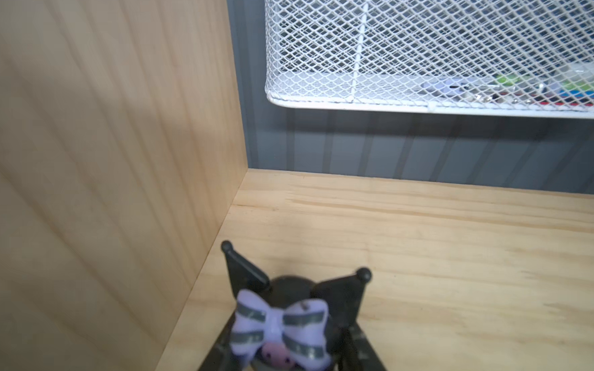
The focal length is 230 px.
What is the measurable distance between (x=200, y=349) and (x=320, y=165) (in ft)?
0.927

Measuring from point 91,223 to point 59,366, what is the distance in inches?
1.51

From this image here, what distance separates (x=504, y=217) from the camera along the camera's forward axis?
18.5 cm

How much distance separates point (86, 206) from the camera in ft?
0.221

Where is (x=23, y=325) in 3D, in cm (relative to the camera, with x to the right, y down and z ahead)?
(-6.8, 3.2, 5.3)

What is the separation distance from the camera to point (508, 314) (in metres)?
0.127

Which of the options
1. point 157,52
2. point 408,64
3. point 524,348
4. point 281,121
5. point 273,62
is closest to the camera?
point 157,52

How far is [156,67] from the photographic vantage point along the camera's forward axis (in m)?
0.094

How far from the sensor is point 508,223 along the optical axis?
0.594 ft

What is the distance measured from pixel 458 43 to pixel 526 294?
19.4cm

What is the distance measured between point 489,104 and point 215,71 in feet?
0.639

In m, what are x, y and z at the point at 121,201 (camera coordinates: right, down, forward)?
(-0.064, 0.006, 0.080)

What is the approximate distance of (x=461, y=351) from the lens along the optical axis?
0.113m

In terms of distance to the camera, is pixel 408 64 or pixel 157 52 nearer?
pixel 157 52

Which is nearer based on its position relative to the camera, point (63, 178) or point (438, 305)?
point (63, 178)

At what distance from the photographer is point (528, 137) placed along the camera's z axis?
0.319 meters

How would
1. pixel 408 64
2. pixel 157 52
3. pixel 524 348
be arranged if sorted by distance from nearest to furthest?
pixel 157 52, pixel 524 348, pixel 408 64

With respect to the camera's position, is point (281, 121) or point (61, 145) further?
point (281, 121)

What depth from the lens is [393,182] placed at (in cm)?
21.7

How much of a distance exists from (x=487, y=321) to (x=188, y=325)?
162 mm

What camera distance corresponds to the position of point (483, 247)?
162 mm

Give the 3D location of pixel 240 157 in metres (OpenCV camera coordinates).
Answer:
(-0.051, -0.024, 0.203)

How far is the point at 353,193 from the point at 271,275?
10.3 centimetres
